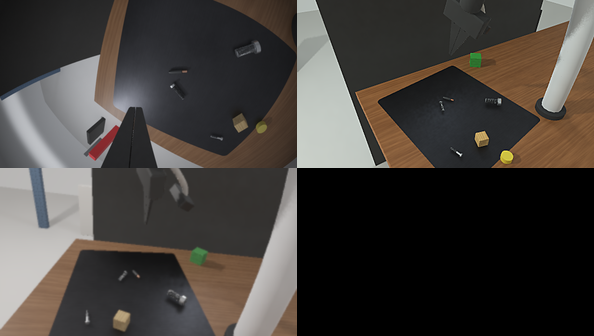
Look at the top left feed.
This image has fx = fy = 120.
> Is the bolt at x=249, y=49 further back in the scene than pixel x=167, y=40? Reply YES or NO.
NO
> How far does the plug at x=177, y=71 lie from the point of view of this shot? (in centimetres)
~23.8 cm
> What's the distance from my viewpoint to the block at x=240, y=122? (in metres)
~0.198 m
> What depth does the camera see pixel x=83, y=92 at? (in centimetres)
~205.2 cm
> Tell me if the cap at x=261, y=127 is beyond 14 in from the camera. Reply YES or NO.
NO
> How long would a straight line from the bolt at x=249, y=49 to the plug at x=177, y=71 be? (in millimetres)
~151 mm
